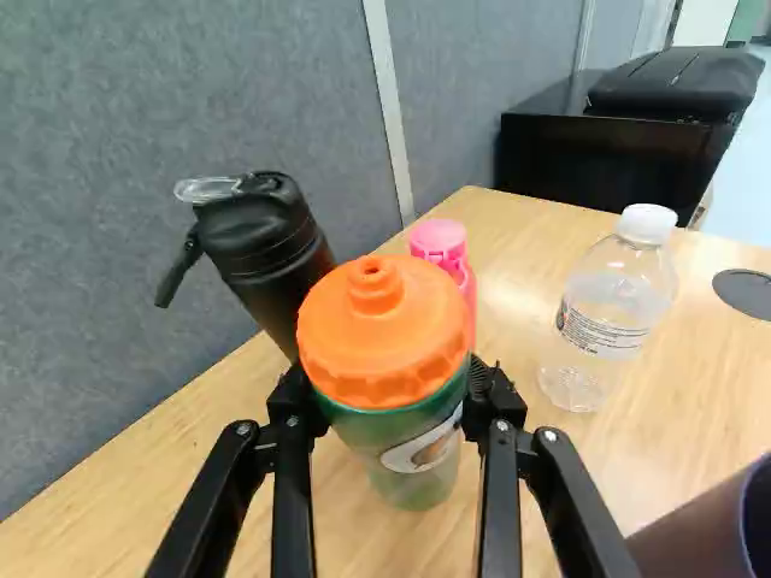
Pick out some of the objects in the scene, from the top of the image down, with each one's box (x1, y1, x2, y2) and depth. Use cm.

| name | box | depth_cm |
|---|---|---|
| black bag | [585, 47, 765, 122] | 51.9 |
| black water bottle | [155, 172, 335, 360] | 16.0 |
| clear plastic water bottle | [538, 205, 677, 412] | 19.4 |
| pink bottle | [410, 219, 477, 347] | 23.2 |

